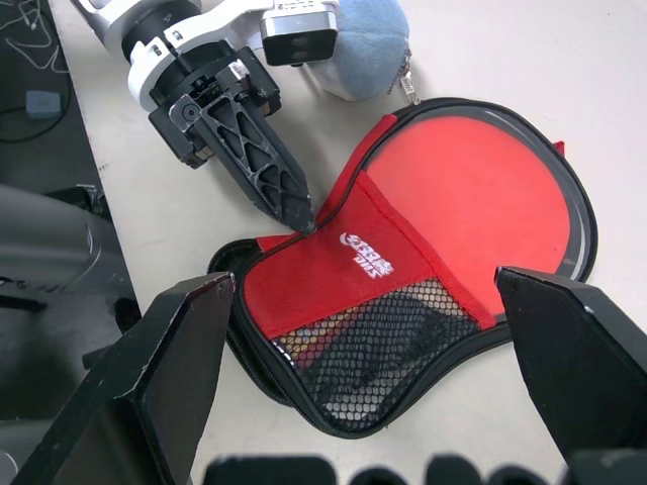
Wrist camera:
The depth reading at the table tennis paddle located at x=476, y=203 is 0.287 m.
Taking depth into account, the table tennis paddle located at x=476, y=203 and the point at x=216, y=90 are 0.193 m apart.
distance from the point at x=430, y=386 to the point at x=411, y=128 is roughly 0.183 m
